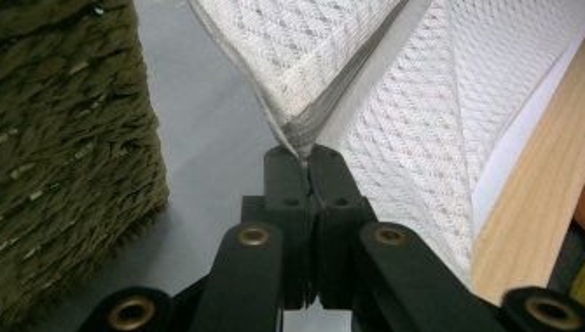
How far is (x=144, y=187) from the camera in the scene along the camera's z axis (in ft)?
0.351

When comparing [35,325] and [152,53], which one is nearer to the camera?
[35,325]

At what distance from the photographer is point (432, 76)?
0.199 metres

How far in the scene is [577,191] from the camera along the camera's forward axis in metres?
0.216

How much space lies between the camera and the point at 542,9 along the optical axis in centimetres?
27.4

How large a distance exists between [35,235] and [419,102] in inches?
6.62

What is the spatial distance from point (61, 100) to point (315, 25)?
0.120m

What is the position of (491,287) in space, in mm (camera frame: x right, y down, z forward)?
(87, 53, 175)

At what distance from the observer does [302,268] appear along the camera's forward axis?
8.2 cm

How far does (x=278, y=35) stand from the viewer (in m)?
0.148

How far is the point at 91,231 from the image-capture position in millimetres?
102

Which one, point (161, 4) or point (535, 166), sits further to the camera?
point (535, 166)

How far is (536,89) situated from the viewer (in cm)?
23.7

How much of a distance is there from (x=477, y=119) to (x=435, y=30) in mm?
54

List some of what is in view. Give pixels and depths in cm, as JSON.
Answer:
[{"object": "folded layers", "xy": [304, 128], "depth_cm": 13.5}]

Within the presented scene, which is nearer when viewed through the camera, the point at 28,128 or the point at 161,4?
the point at 28,128

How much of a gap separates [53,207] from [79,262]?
33 mm

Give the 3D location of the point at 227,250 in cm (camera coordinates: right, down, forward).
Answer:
(-1.2, 1.5, 6.8)
